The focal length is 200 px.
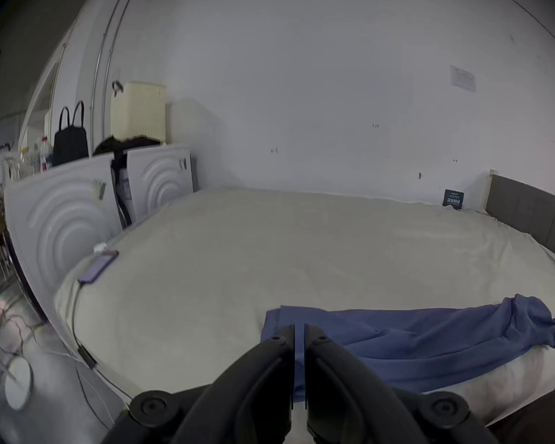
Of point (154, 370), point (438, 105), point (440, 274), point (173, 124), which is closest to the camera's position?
point (154, 370)

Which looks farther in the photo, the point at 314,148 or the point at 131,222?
the point at 314,148

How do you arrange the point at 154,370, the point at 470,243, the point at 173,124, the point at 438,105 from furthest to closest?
1. the point at 173,124
2. the point at 438,105
3. the point at 470,243
4. the point at 154,370

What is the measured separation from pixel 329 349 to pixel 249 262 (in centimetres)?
40.9

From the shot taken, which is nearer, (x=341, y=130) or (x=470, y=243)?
(x=470, y=243)

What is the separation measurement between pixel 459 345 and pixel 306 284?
1.034 ft

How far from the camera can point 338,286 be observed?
37.6 cm

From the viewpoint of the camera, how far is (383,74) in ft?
3.082

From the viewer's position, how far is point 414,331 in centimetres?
23.3

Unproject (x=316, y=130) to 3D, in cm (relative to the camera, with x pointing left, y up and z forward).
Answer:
(-23.6, 58.6, 118.3)

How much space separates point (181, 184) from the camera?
49.54 inches

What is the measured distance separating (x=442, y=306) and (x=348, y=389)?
39.6 centimetres

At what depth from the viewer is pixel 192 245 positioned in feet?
1.829

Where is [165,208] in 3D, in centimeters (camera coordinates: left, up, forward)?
(54.5, 7.6, 89.1)

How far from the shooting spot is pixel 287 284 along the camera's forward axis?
394mm

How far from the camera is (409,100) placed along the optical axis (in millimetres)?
950

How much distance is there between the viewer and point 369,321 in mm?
275

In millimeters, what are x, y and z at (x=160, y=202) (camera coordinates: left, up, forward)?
(694, 124, 1076)

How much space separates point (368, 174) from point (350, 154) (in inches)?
6.71

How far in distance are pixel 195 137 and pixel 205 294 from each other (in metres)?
1.397

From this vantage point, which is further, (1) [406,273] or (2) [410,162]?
(2) [410,162]

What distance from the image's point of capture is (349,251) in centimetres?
49.9

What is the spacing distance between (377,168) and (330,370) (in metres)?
1.324
